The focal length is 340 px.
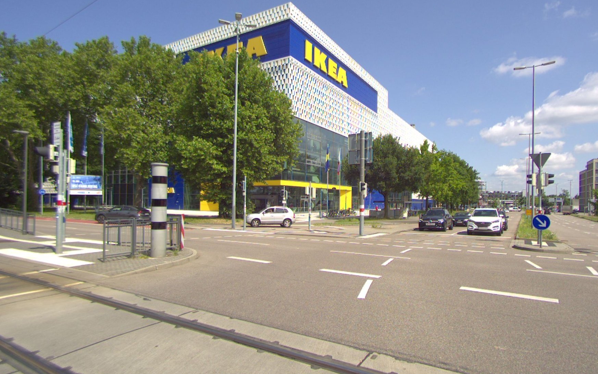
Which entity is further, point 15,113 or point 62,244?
point 15,113

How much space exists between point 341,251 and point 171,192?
205ft

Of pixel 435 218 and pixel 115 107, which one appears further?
pixel 115 107

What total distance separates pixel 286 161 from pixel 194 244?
26067 millimetres

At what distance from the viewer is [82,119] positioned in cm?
4414

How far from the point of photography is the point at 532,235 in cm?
1741

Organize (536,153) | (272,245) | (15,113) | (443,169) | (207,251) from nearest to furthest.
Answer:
(207,251) → (272,245) → (536,153) → (15,113) → (443,169)

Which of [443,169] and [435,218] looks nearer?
[435,218]

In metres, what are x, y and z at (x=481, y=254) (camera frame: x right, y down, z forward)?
(5.73, 2.05, 10.40)

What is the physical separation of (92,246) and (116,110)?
1141 inches

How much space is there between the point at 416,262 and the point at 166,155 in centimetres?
3584

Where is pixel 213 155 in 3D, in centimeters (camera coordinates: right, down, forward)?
(-815, -292, 3255)

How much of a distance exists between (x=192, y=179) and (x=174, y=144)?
16.6ft

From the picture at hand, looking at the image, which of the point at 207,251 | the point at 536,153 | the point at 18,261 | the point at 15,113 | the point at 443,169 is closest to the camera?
the point at 18,261

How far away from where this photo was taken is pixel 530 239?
1569cm

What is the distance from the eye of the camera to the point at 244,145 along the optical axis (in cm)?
3104

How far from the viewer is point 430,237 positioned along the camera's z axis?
16.4m

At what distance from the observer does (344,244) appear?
43.0ft

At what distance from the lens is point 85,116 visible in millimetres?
44061

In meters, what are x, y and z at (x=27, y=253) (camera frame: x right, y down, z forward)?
(-7.33, 1.74, 9.32)

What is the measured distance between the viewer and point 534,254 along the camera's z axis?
1065 cm

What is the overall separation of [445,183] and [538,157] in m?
52.0

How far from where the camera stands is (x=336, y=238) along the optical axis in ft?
51.9
